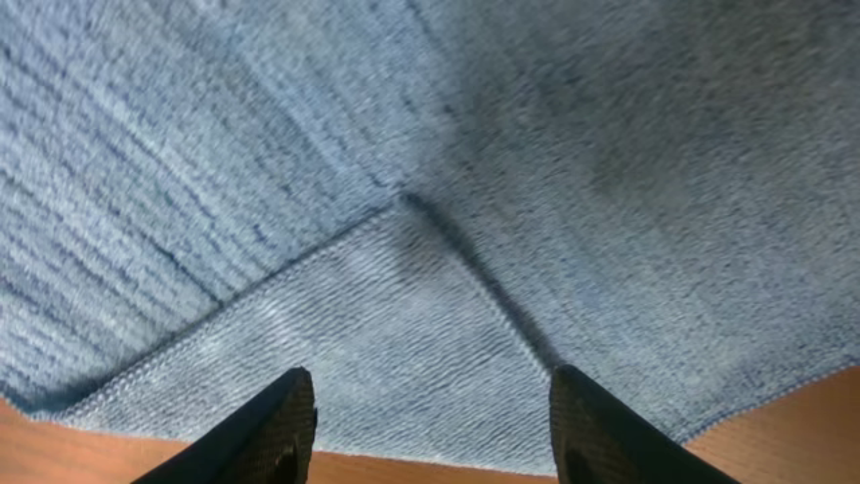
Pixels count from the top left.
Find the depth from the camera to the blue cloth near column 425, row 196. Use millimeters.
134 millimetres

